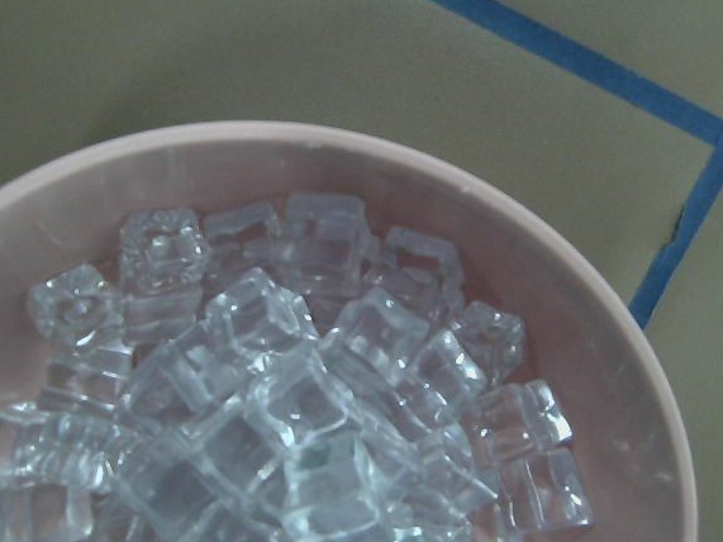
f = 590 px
When the surface at <691, 329> and the ice near <291, 394> are compared by camera distance, the farther is the surface at <691, 329>.
Between the surface at <342, 160> and the surface at <456, 516>, the one lying at greater depth is the surface at <456, 516>.
The vector from the surface at <631, 264> to the ice near <291, 394> has a length of fourteen centimetres.
The distance between the lens and the surface at <266, 288> is sixteen centimetres.
Measured from the camera, the surface at <631, 264> is twenty-two centimetres away.
Measured point to point, the surface at <342, 160> and the surface at <217, 82> are ten centimetres apart.
In camera coordinates, the surface at <217, 82> has a depth of twenty-one centimetres.
